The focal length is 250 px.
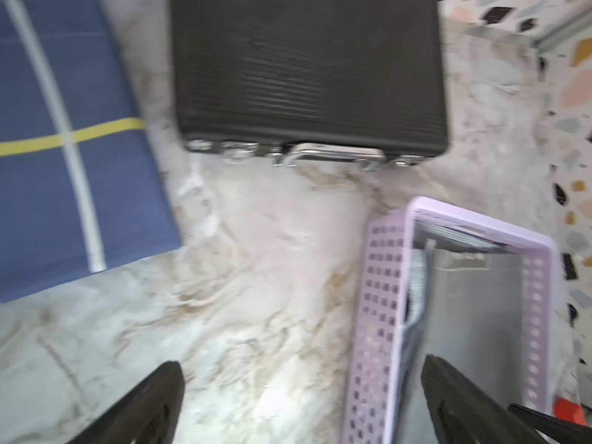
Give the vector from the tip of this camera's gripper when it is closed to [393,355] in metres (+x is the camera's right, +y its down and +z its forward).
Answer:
(0.087, 0.063, 0.129)

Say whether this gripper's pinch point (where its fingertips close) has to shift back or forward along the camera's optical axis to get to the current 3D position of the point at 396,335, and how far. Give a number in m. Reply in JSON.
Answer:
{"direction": "forward", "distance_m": 0.130}

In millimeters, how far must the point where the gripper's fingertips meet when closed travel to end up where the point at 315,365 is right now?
212

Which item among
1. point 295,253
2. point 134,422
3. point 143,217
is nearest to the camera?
point 134,422

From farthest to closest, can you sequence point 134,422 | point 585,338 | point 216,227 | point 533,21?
point 585,338 → point 533,21 → point 216,227 → point 134,422

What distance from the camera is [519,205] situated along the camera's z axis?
0.422m

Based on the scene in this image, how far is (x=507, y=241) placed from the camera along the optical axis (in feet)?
1.039

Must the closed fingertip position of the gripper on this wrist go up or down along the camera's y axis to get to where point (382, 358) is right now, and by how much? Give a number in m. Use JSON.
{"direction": "down", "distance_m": 0.072}

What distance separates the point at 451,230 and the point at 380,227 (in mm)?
93

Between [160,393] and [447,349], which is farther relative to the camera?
[447,349]

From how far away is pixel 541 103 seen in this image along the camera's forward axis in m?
0.460

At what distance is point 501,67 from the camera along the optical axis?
425 mm

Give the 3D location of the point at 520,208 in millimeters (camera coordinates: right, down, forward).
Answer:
(395, -23, 422)

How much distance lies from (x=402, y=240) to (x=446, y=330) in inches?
4.42

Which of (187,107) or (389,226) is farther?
(389,226)

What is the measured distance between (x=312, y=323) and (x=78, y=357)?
0.697 feet

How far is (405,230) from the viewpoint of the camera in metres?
0.236

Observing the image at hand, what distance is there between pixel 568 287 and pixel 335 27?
2.219 feet

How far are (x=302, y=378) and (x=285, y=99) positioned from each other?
0.270 meters

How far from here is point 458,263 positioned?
0.282 metres

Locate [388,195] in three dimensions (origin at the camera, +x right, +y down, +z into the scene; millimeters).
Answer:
(124, -32, 328)

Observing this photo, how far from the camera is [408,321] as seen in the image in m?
0.240

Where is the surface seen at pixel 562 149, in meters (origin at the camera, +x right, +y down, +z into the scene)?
(0.540, -0.138, 0.486)

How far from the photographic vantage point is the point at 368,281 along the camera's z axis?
0.282 metres

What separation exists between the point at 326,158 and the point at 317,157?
17mm

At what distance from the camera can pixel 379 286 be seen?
0.259 metres
